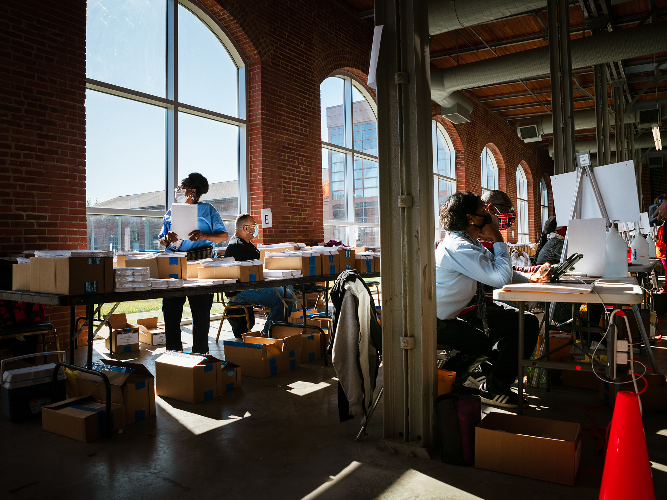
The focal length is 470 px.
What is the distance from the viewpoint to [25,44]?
13.2ft

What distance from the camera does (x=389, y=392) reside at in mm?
2158

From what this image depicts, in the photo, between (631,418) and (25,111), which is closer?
(631,418)

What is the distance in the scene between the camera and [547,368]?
268 cm

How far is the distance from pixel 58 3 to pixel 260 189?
2861 millimetres

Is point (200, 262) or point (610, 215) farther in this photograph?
point (200, 262)

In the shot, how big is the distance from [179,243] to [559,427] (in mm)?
2940

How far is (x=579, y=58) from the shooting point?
7018mm

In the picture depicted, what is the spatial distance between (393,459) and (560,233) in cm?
267

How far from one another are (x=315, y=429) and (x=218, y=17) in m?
5.26

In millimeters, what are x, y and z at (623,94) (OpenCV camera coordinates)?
(6344, -3393, 10284)

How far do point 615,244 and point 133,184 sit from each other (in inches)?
180

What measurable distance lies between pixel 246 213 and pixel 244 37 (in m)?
2.26

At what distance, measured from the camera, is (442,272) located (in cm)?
251

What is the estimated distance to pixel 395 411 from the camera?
2.16 m

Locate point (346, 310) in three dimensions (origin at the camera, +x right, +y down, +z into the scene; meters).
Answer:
(0.06, 0.30, 2.32)

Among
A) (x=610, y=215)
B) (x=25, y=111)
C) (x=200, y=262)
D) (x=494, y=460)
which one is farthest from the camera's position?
(x=25, y=111)

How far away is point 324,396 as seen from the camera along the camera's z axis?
3.01 meters

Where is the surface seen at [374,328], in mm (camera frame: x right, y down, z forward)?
(211, 401, 2407)

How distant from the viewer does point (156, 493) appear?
181 centimetres

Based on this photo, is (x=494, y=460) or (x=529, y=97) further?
(x=529, y=97)

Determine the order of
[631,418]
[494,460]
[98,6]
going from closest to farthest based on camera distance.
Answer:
[631,418]
[494,460]
[98,6]

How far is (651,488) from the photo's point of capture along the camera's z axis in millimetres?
1402
